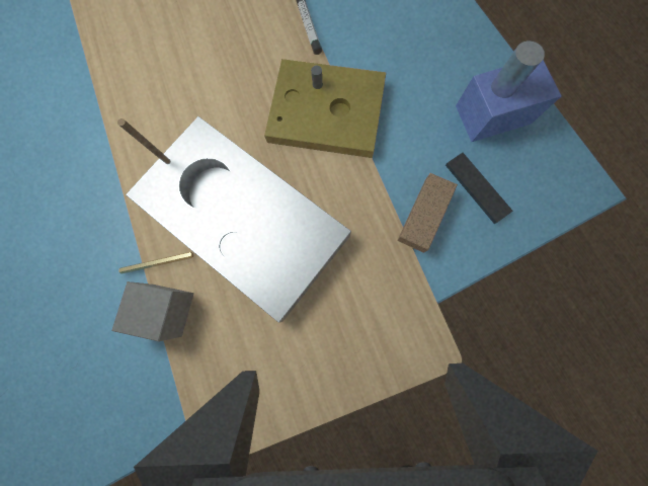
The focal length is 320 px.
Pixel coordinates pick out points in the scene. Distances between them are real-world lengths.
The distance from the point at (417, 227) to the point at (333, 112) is 150 millimeters.
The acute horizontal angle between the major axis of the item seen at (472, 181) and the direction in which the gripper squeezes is 57 deg.
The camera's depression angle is 79 deg.
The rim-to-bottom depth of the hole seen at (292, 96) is 3 millimeters.
